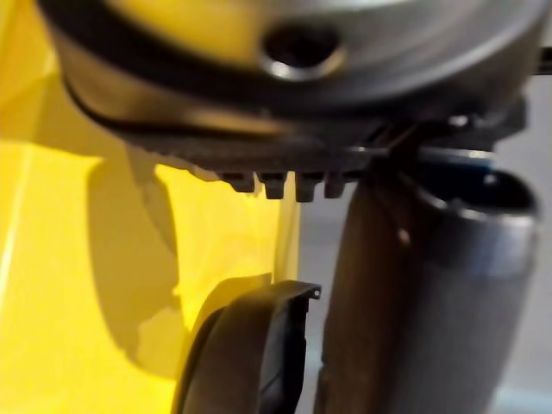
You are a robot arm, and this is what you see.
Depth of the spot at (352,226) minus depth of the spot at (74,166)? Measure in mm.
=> approx. -20 mm
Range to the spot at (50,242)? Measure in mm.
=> approx. 81 mm
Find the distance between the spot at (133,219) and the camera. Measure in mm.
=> approx. 112 mm
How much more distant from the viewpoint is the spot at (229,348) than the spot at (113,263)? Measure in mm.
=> approx. 42 mm
